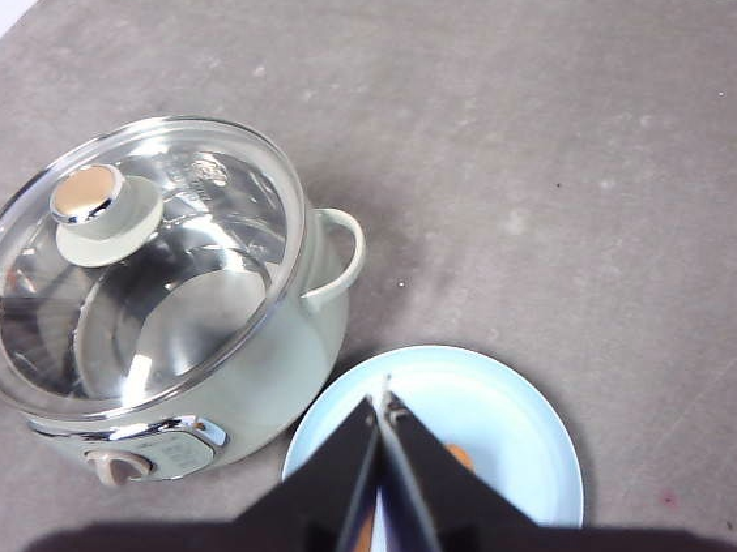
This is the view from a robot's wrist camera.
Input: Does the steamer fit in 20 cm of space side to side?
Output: No.
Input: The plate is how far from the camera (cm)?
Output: 42.5
